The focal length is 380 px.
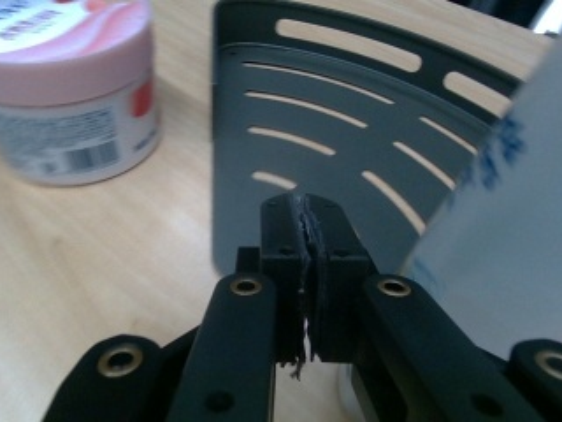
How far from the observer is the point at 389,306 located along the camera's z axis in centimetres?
6.6

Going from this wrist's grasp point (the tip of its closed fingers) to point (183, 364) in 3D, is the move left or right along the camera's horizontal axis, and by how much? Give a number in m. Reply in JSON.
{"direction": "left", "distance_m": 0.018}

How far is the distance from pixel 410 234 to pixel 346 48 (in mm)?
178

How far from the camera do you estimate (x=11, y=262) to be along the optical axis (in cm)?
16.1

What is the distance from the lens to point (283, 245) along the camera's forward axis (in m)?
0.083

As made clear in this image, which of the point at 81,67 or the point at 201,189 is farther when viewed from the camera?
the point at 201,189

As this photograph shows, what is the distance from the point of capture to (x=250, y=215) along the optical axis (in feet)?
0.643

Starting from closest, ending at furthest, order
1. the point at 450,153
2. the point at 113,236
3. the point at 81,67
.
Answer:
the point at 81,67
the point at 113,236
the point at 450,153

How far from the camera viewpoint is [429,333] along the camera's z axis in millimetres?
59

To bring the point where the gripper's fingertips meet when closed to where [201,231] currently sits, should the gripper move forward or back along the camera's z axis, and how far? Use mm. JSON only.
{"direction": "forward", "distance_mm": 74}

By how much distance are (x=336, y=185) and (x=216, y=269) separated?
0.087 meters

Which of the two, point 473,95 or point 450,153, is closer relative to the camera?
point 450,153

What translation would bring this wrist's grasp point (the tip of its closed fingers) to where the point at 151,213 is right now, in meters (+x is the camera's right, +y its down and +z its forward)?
(-0.068, -0.007, 0.077)

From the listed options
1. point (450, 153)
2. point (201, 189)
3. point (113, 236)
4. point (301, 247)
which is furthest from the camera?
point (450, 153)

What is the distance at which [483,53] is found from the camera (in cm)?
36.4

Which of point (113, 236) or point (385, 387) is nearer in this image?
point (385, 387)

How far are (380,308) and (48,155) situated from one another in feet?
0.574

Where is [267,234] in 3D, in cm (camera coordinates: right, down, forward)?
(-0.3, 0.5, 8.8)

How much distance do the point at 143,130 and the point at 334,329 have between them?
6.40 inches

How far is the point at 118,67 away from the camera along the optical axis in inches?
6.45

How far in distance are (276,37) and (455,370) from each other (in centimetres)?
30.4

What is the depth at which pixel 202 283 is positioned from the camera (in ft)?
0.552

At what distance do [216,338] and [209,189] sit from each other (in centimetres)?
15.6

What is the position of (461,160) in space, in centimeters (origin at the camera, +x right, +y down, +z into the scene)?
(11.4, -3.2, 24.8)

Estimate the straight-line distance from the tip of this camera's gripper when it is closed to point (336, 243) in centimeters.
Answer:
3.2

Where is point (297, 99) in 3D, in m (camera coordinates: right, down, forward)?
(0.011, -0.079, 0.272)

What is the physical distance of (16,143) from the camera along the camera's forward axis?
6.73 inches
